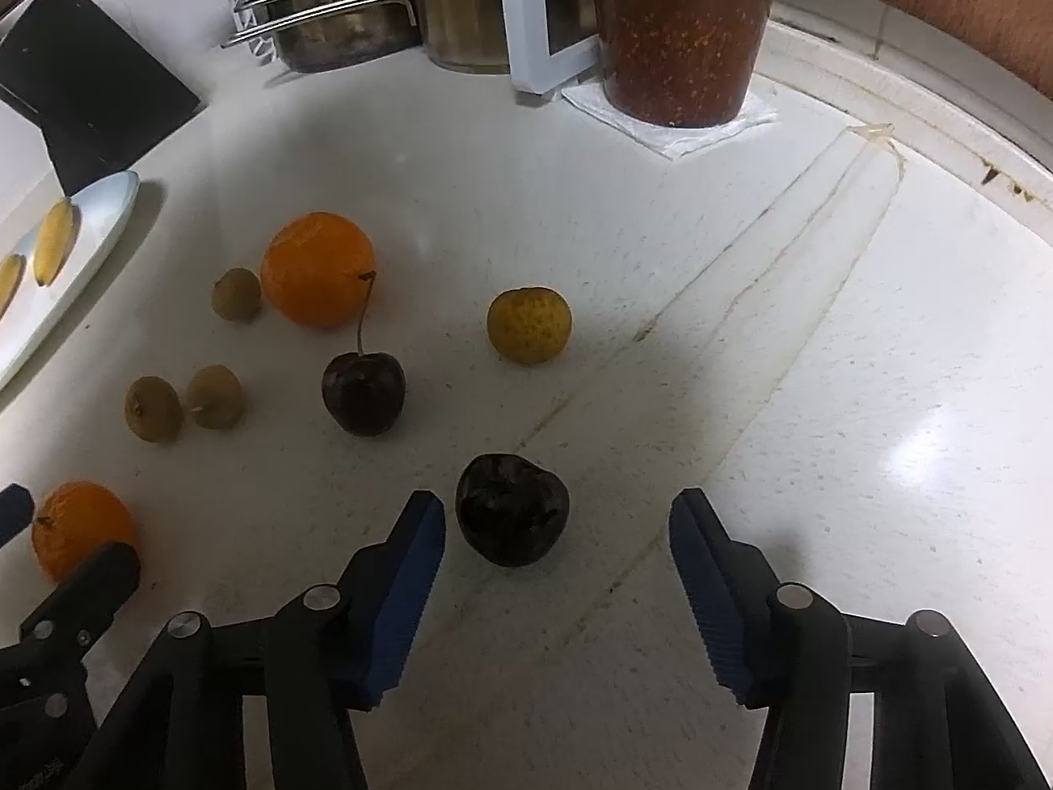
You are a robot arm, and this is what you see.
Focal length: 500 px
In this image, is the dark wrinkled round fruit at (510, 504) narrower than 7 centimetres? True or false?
true

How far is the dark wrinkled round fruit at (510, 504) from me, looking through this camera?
About 12.1 centimetres from the camera.

